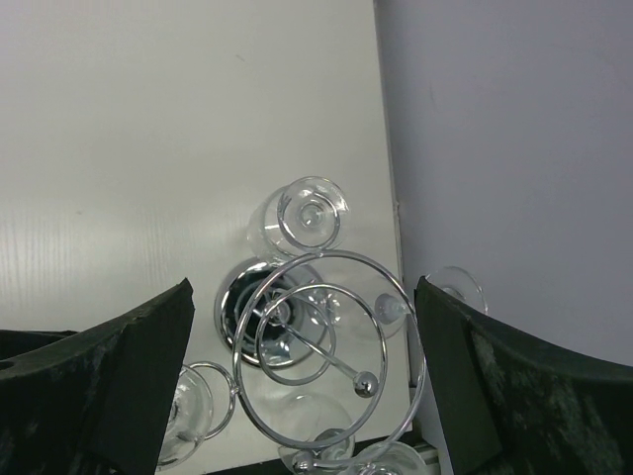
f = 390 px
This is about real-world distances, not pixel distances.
1. Report the point-to-point distance between the point at <151, 254> and the point at <201, 86>.
~0.23 m
2. Estimate the distance from the camera to the point at <151, 254>.
~0.47 m
3. how much further back is the point at <334, 406> compared to the point at <500, 133>
~0.10 m
